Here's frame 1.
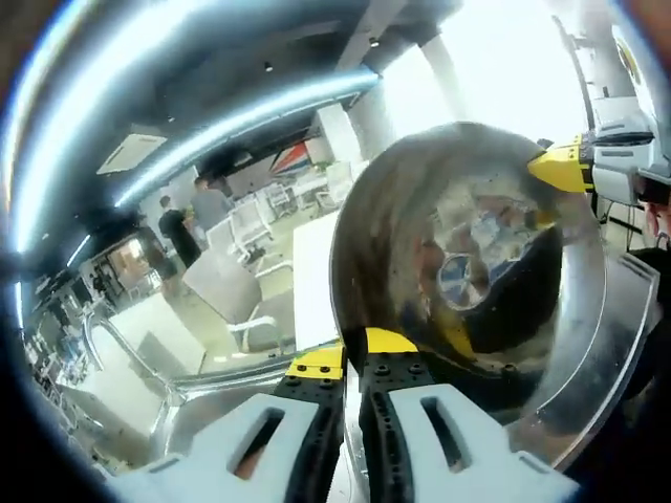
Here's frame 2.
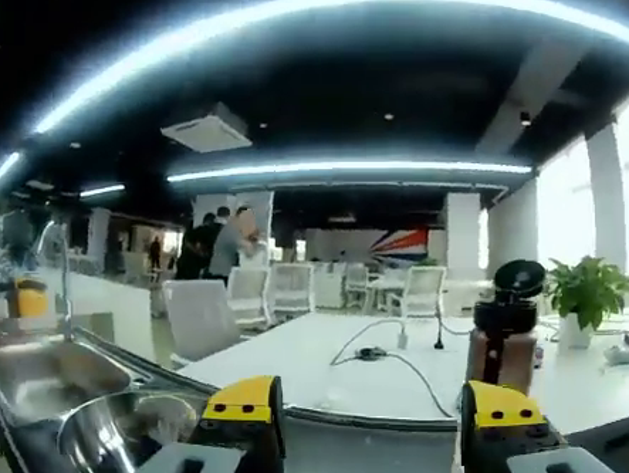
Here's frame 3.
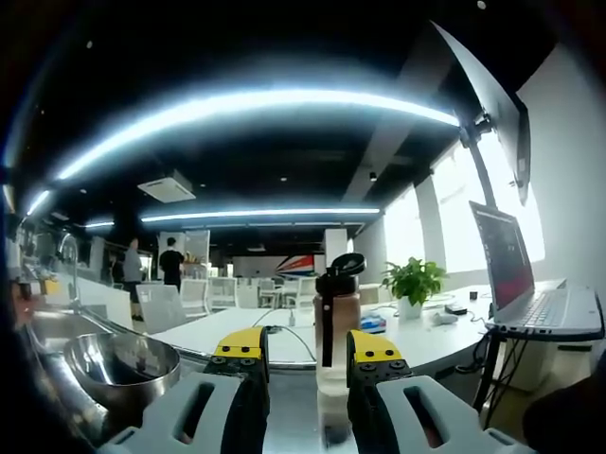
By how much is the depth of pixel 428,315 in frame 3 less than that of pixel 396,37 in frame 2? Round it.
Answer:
1.2 m
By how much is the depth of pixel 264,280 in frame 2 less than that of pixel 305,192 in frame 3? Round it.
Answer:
1.4 m
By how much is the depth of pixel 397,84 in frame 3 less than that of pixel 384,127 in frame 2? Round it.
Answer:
2.0 m
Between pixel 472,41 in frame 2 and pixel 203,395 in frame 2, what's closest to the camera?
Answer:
pixel 203,395 in frame 2
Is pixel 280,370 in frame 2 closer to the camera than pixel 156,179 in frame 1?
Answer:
yes
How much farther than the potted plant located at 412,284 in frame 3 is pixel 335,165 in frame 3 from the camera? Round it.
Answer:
2.5 m
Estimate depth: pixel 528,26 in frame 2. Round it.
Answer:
1.5 m
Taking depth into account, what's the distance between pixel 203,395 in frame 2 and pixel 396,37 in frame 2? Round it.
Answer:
2.7 m
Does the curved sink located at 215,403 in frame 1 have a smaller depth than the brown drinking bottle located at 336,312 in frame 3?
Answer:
no
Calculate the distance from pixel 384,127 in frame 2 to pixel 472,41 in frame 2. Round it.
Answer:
1.8 m
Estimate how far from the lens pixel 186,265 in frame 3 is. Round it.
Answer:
3.6 m
